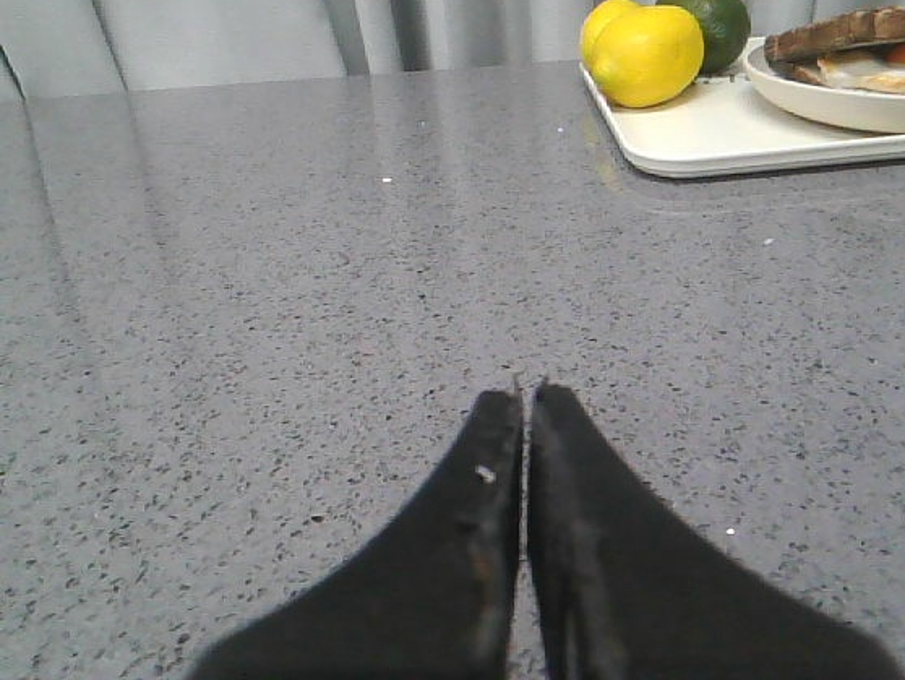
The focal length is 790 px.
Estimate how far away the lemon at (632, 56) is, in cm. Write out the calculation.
Real span ≈ 7.4 cm
Endpoints: (589, 56), (703, 56)
Apparent span = 703 - 589 = 114 px
Depth = focal length * real span / apparent span = 790 * 7.4 / 114 = 51.3 cm
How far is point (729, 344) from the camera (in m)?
0.271
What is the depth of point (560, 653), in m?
0.083
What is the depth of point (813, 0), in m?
0.690
